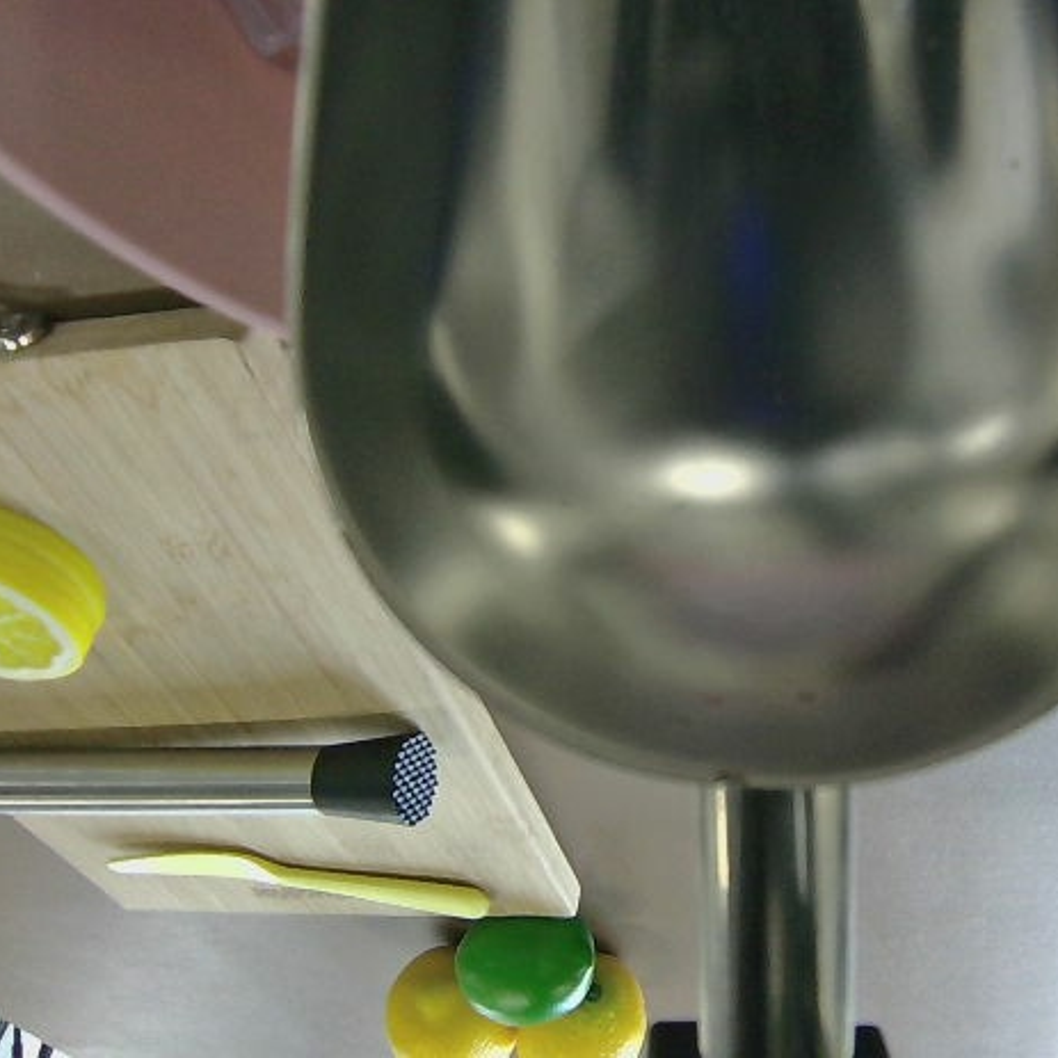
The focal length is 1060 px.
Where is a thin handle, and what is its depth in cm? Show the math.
Pixel: (775, 846)
Edge pixels: (704, 920), (846, 920)
Size in pixels = 846 - 704 = 142 px
Physical size: about 1.5 cm
Distance from the camera = focal length * physical size / size in pixels = 1060 * 1.5 / 142 = 11.2 cm
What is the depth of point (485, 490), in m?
0.112
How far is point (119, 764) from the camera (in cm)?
38.9
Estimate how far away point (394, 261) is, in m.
0.110
